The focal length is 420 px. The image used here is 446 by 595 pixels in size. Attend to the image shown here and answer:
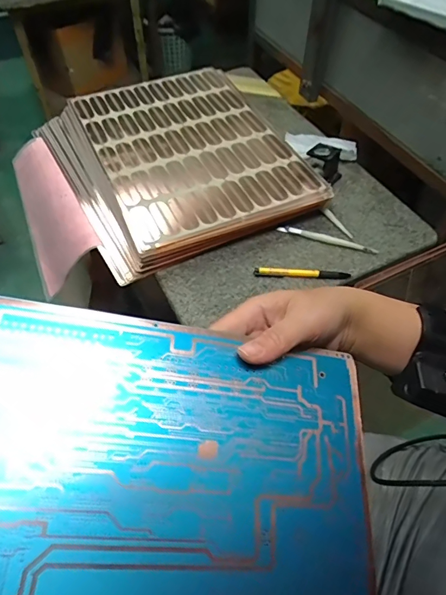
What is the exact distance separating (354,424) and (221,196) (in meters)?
0.422

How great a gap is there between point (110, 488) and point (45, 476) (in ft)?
0.116

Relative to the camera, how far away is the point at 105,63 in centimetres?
149.0

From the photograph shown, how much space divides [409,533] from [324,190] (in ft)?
1.477

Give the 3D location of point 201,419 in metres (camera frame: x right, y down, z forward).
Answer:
(-0.014, 0.077, 0.265)

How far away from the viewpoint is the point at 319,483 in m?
0.268

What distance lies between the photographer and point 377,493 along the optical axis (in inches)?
16.81

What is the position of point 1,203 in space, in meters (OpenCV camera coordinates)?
(-0.741, -0.315, 1.409)

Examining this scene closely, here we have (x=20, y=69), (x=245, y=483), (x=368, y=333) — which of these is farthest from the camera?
(x=20, y=69)

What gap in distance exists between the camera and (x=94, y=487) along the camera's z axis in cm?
23.2

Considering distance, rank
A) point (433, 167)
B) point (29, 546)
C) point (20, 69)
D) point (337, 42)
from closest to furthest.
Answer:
point (29, 546) < point (433, 167) < point (337, 42) < point (20, 69)

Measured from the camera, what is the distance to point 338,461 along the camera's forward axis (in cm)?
28.0

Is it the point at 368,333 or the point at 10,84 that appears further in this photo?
the point at 10,84

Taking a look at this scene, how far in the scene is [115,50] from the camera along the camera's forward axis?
1473mm

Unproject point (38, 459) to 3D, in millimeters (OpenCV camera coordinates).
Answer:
(-100, 88, 228)

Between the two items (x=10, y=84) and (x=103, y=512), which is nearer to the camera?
(x=103, y=512)

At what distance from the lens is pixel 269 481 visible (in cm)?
26.0

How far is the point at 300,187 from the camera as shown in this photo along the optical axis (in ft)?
2.120

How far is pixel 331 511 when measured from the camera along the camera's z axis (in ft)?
0.858

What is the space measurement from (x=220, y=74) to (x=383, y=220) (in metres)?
0.451

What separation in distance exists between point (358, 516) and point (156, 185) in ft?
1.724

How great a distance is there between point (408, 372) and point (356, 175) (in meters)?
0.495
